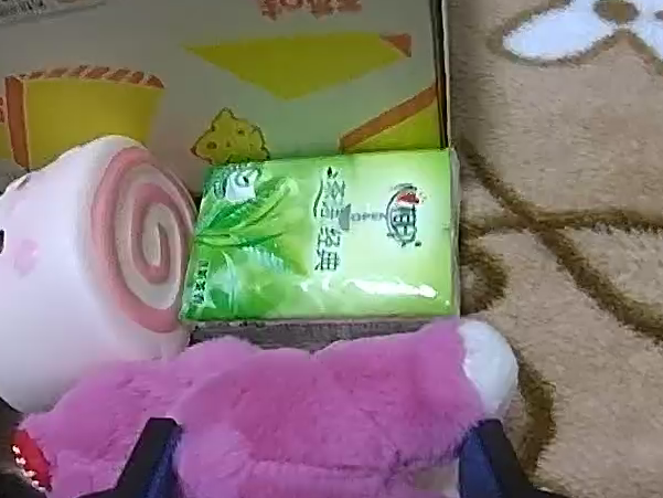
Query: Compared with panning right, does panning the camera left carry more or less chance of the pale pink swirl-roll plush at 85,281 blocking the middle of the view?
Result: More.
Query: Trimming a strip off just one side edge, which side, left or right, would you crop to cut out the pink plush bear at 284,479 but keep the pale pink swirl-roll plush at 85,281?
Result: Right.
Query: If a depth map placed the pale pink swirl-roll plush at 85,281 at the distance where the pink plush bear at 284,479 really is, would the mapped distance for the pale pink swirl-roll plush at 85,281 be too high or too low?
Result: Too low.
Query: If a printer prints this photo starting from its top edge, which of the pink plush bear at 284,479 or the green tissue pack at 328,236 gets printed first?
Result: The green tissue pack.
